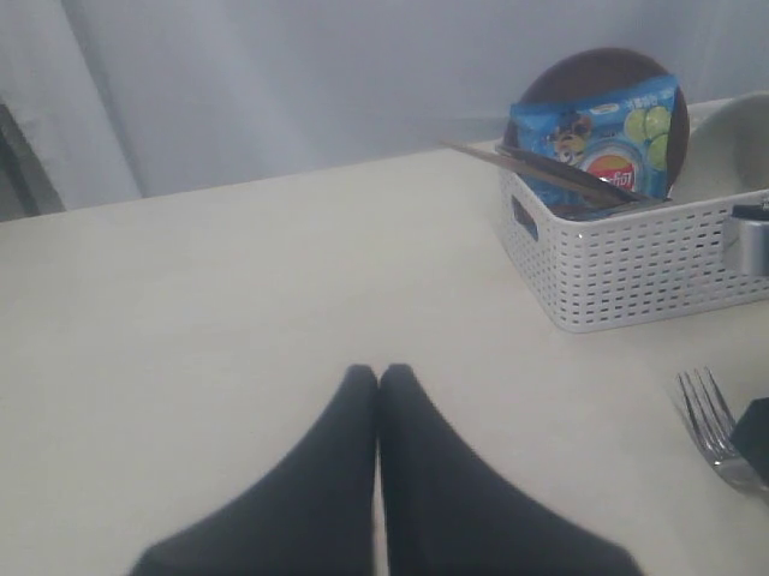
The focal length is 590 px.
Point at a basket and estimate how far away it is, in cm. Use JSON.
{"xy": [642, 267], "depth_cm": 37.3}
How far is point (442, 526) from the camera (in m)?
0.061
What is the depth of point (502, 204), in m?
0.463
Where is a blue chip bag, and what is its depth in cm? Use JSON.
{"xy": [609, 135], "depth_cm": 41.0}
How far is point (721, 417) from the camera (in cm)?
33.0
